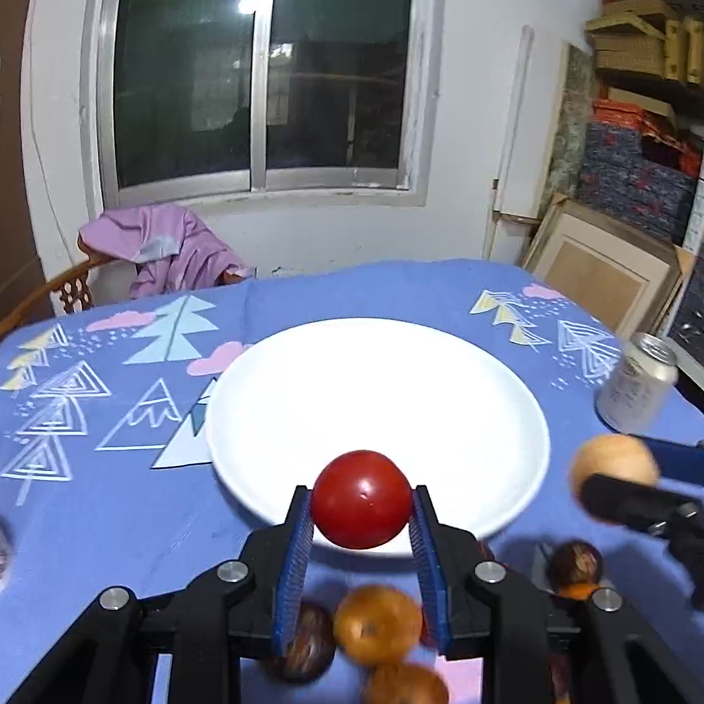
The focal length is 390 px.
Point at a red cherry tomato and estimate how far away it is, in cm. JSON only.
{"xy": [360, 506], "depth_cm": 10.7}
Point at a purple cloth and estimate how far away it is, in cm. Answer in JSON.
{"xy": [178, 255], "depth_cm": 86.9}
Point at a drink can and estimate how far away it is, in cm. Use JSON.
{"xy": [644, 376], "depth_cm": 28.8}
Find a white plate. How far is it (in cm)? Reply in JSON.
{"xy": [320, 391], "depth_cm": 34.2}
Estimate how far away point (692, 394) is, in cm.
91.4
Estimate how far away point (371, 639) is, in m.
0.16
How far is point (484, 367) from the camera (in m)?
0.35
